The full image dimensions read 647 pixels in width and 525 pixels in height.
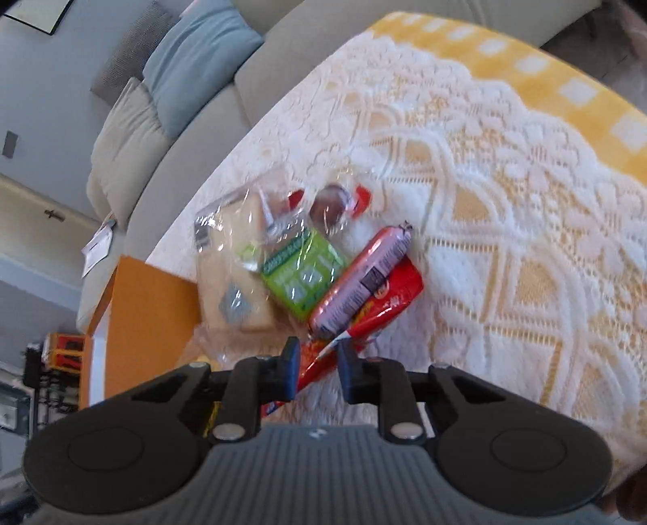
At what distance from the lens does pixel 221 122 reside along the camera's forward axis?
0.631 m

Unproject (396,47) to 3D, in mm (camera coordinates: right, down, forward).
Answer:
(96, -284, 294)

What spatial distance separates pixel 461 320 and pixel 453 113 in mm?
170

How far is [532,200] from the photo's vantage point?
0.149 meters

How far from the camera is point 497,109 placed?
182mm

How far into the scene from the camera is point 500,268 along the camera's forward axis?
0.154 meters

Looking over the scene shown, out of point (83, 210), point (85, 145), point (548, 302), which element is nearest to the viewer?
point (548, 302)

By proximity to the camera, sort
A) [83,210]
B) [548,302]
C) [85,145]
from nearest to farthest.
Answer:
[548,302], [85,145], [83,210]

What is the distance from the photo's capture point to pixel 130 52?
0.808 m

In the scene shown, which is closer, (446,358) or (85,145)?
(446,358)

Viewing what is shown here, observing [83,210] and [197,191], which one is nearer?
[197,191]

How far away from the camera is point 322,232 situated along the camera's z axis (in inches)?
8.46

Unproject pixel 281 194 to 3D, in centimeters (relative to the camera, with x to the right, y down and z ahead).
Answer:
(-3.2, -6.6, 24.9)

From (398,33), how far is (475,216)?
1.029 ft

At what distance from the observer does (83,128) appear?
1.026 meters

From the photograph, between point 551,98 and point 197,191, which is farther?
point 197,191

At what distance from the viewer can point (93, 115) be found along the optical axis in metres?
1.001

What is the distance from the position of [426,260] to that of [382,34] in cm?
36.1

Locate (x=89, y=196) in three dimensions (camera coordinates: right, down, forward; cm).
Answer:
(-115.1, -38.5, 116.2)

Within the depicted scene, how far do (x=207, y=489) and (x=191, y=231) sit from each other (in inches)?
19.14

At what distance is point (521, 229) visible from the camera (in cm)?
15.1

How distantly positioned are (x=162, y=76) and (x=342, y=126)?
2.992ft
